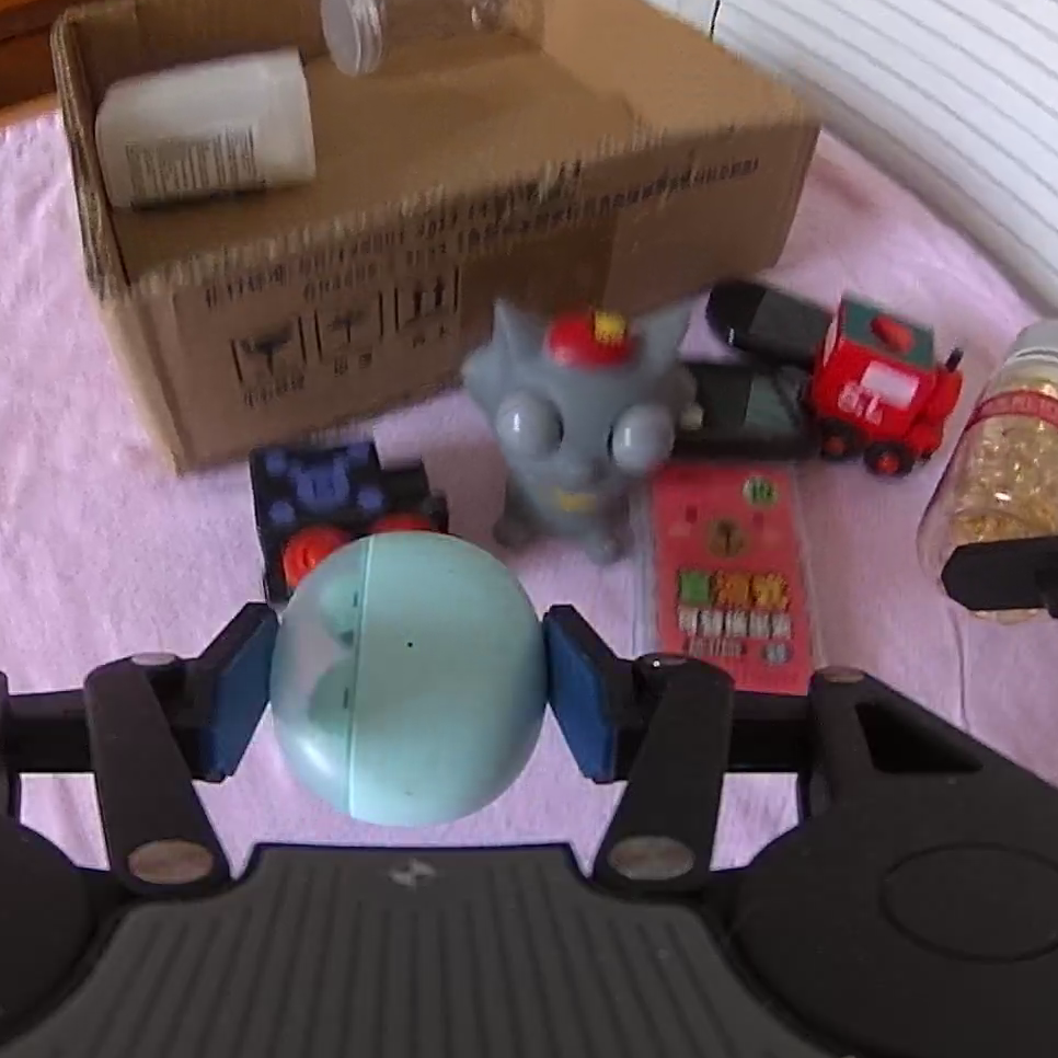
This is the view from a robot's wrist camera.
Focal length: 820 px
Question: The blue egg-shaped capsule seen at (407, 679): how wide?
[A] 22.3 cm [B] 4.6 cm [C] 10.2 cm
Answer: B

